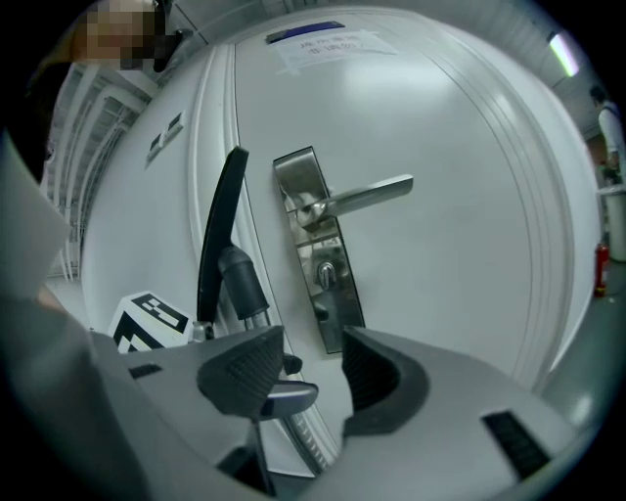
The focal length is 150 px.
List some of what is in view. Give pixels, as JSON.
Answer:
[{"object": "nozzle", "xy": [218, 235]}]

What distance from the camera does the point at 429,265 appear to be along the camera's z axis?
0.188 meters

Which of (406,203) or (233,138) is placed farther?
(233,138)

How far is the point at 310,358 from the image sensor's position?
0.221 meters

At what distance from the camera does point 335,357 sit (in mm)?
213

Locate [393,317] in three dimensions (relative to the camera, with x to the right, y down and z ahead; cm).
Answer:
(12.3, 10.3, 19.8)

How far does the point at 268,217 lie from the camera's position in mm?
224

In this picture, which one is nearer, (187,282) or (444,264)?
(444,264)

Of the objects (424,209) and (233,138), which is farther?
(233,138)

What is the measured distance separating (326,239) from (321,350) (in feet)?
0.599

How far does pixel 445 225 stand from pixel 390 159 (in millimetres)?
133

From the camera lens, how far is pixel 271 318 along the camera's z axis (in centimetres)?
22.4

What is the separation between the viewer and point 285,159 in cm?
21.3

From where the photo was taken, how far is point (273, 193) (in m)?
0.222

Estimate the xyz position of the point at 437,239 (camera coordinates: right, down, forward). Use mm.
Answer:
(187, -16, 184)

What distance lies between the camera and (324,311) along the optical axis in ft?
0.667

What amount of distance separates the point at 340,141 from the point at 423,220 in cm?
17.6

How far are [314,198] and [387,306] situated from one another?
19.2 cm
